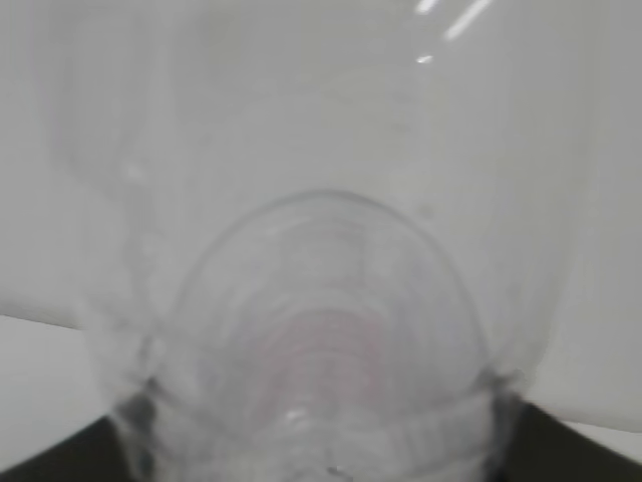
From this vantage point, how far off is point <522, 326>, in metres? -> 0.368 metres
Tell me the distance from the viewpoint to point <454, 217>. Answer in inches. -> 13.4 inches
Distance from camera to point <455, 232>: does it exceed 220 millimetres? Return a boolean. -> true
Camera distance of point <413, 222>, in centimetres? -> 34.1 centimetres
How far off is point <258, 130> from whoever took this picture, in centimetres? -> 33.9 centimetres
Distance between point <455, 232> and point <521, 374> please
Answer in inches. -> 5.3 inches
